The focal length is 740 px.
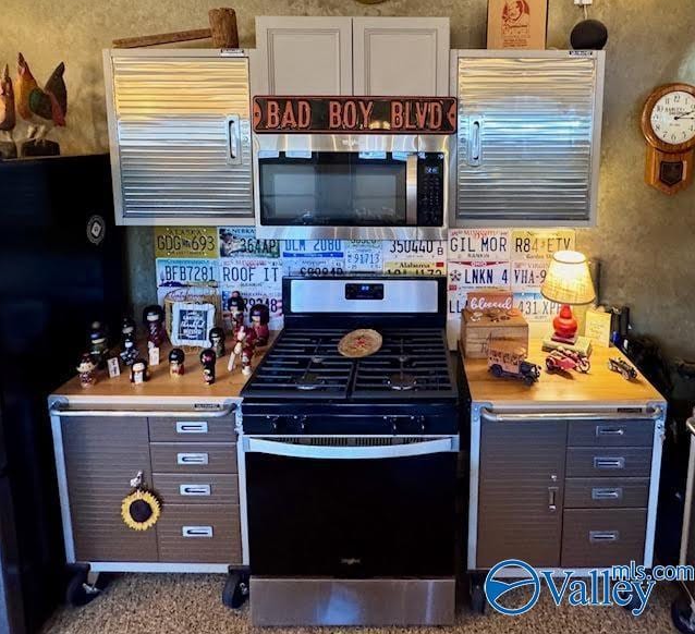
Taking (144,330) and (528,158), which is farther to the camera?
(144,330)

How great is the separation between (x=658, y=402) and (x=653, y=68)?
4.35 feet

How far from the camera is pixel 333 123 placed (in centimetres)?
258

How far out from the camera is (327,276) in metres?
3.07

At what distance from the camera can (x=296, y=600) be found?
2488mm

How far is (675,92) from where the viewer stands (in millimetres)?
2822

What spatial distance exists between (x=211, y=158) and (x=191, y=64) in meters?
0.33

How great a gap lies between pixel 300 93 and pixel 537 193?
94 cm

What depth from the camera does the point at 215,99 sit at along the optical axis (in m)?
2.67

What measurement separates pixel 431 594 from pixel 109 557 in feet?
3.77

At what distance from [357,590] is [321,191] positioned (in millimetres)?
1394

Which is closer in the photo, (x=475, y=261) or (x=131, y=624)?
(x=131, y=624)

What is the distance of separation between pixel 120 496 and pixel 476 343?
1.42m

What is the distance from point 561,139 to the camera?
8.77 ft

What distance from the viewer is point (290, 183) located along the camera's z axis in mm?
2662

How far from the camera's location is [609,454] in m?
2.50

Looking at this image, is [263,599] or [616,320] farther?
[616,320]

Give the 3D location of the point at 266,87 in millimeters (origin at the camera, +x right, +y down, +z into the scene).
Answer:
(-288, -814, 2615)

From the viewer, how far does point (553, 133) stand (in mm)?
2668

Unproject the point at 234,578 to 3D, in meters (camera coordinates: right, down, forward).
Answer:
(-0.41, 0.94, 2.65)

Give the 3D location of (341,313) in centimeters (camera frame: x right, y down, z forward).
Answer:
(-3, -2, 307)
